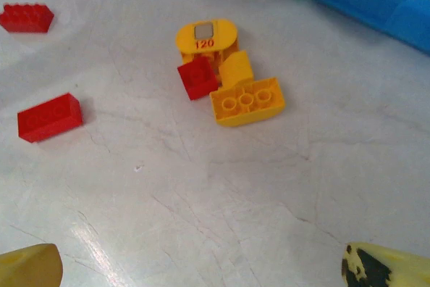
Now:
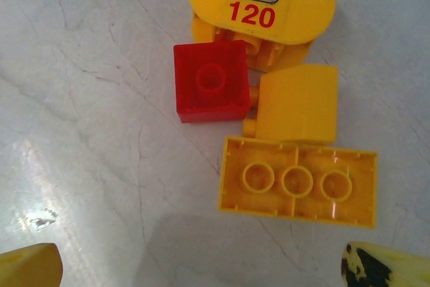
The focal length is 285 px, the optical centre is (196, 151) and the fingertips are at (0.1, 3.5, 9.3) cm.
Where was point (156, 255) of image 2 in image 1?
[197, 162]
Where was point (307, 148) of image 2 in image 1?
[245, 85]
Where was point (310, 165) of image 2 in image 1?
[250, 91]
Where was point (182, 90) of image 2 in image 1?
[185, 83]
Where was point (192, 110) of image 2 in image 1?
[192, 88]
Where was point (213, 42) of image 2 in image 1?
[193, 61]
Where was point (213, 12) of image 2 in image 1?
[189, 48]
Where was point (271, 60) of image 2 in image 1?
[221, 61]
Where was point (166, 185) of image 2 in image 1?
[192, 131]
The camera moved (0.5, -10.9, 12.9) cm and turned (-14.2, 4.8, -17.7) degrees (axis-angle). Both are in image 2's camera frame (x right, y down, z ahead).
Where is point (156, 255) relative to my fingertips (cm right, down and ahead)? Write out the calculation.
Same point in image 1: (197, 162)
Lens distortion: small
With the camera's turn undone = (197, 162) rotated by (14.2, -4.8, 17.7) degrees = (181, 88)
Disparity in y = 88 - 255 = -167 px
Pixels from centre = 88 - 151 = -63 px
Depth = (focal length * move down - pixels from centre * move ahead) / disparity = (285 * (-10.9) - (-63) * 12.9) / (-167) = (-3106.5 - (-812.7)) / (-167) = -2293.8 / (-167) = 13.7 cm
Right of the camera = (x - centre x) * depth / focal length = (156 - 196) * 13.7 / 285 = -1.9 cm
Down from the camera = (y - centre y) * depth / focal length = (255 - 151) * 13.7 / 285 = 5.0 cm
From the fingertips = (right, down, depth) - fingertips = (-1.9, 5.0, 13.7) - (0.1, 3.5, 9.3) = (-2.0, 1.5, 4.4) cm
Would the fingertips close on that exact spot? no
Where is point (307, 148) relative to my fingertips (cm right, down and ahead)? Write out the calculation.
Same point in image 1: (245, 85)
Lens distortion: small
With the camera's turn undone = (245, 85) rotated by (14.2, -4.8, 17.7) degrees = (254, 24)
Disparity in y = 24 - 148 = -124 px
Pixels from centre = 24 - 151 = -127 px
Depth = (focal length * move down - pixels from centre * move ahead) / disparity = (285 * (-10.9) - (-127) * 12.9) / (-124) = (-3106.5 - (-1638.3)) / (-124) = -1468.2 / (-124) = 11.8 cm
Right of the camera = (x - centre x) * depth / focal length = (307 - 196) * 11.8 / 285 = 4.6 cm
Down from the camera = (y - centre y) * depth / focal length = (148 - 151) * 11.8 / 285 = -0.1 cm
From the fingertips = (right, down, depth) - fingertips = (4.6, -0.1, 11.8) - (0.1, 3.5, 9.3) = (4.5, -3.6, 2.5) cm
Would the fingertips close on that exact spot? no
